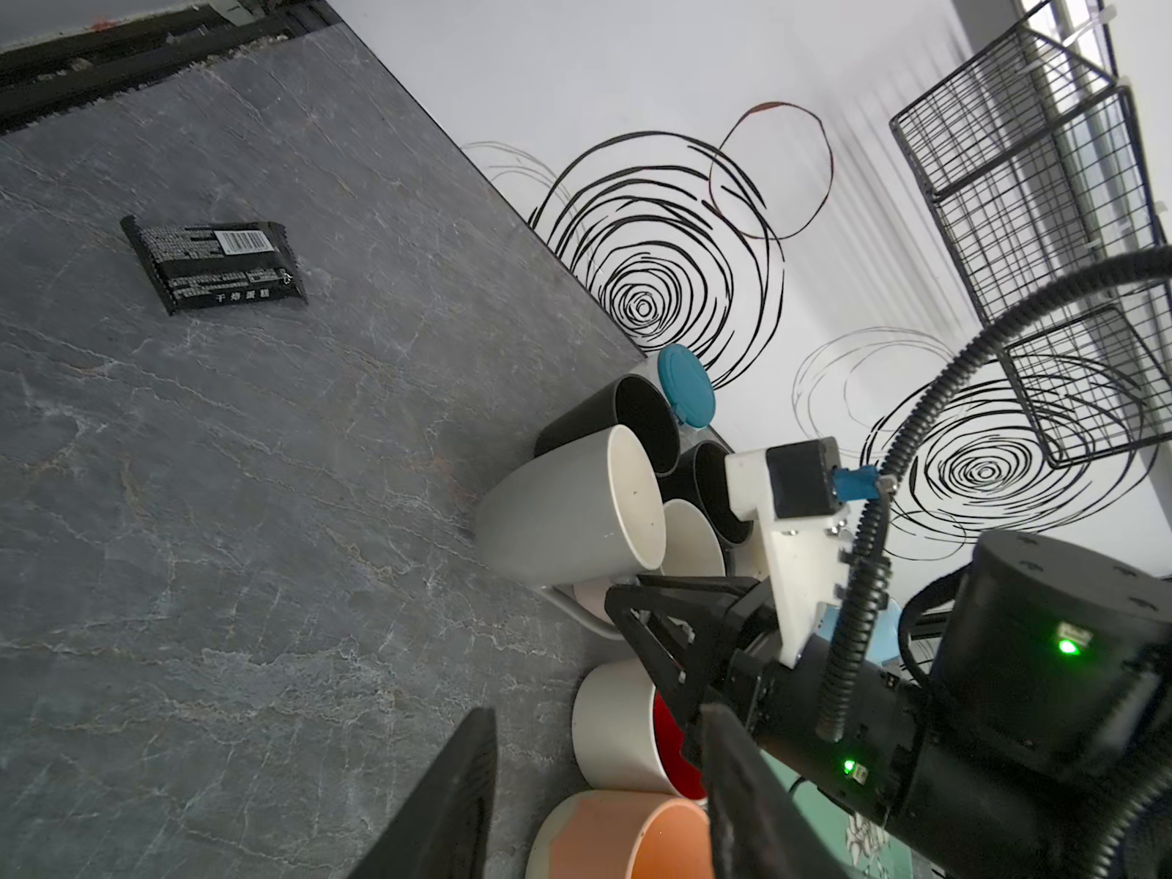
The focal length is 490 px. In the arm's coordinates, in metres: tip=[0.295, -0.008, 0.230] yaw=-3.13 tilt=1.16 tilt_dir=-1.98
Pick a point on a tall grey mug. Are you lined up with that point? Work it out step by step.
Tall grey mug: pixel (569, 523)
Going straight down, the gripper lands at: (271, 747)
Error right in the image ≈ 0.094 m
Error up in the image ≈ 0.100 m
Image right, in the arm's axes = (cos(yaw), sin(yaw)) = (cos(-3.13), sin(-3.13)) = (-1.000, -0.012)
Image up, in the arm's axes = (-sin(yaw), cos(yaw)) = (0.012, -1.000)
Move = error right · image right + error up · image up = 0.094 · (-1.000, -0.012) + 0.100 · (0.012, -1.000) = (-0.093, -0.101) m
Target = tip + move = (0.295, -0.008) + (-0.093, -0.101) = (0.202, -0.109) m
Length of the move = √((-0.093)² + (-0.101)²) = 0.137 m
Lined up (within 0.02 m)? 0.137 ≥ 0.02, so no
